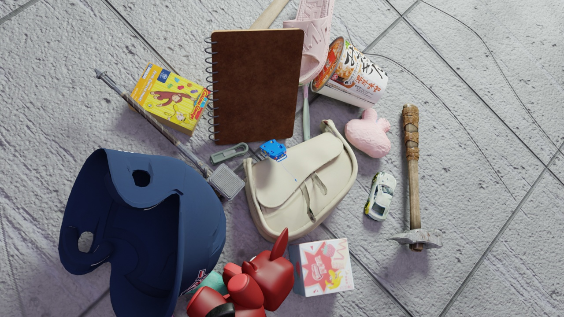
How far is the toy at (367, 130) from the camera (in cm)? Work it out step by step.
Edges: (370, 108), (370, 157)
True size ≈ 10.3 cm
Size in pixels = 157 - 108 = 49 px
Focal length ≈ 400 px
Distance = focal length · true size / size in pixels = 400 · 10.3 / 49 = 84.1 cm
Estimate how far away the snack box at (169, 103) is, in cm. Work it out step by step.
Edges: (136, 83), (201, 113)
True size ≈ 13.7 cm
Size in pixels = √((201 - 136)² + (113 - 83)²) = 72 px
Distance = focal length · true size / size in pixels = 400 · 13.7 / 72 = 76.1 cm
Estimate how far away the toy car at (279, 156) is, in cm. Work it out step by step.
Edges: (261, 151), (296, 179)
True size ≈ 8.1 cm
Size in pixels = √((296 - 261)² + (179 - 151)²) = 45 px
Distance = focal length · true size / size in pixels = 400 · 8.1 / 45 = 72.0 cm
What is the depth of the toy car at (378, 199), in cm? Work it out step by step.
Edges: (387, 173), (373, 219)
True size ≈ 10.0 cm
Size in pixels = √((387 - 373)² + (219 - 173)²) = 48 px
Distance = focal length · true size / size in pixels = 400 · 10.0 / 48 = 83.3 cm
